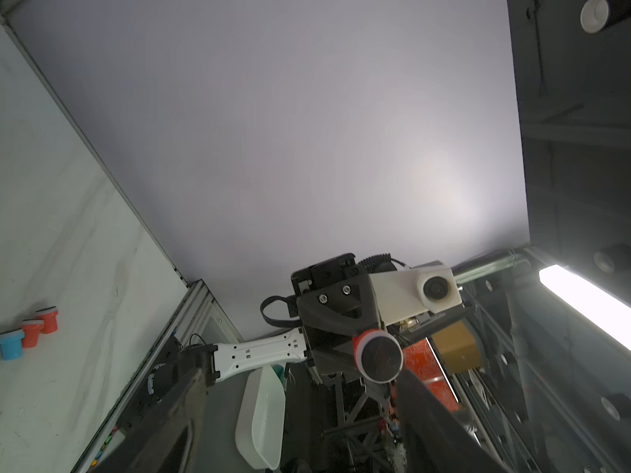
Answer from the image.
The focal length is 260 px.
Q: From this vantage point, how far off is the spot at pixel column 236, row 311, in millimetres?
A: 875 mm
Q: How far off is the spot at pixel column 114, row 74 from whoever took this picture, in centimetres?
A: 59.2 cm
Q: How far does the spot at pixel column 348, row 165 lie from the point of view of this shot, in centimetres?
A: 68.8 cm
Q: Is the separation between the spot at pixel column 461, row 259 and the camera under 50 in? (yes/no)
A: Yes
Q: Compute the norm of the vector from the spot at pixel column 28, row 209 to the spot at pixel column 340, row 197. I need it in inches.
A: 24.9 in
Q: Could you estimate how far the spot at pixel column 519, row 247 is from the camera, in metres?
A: 0.783 m
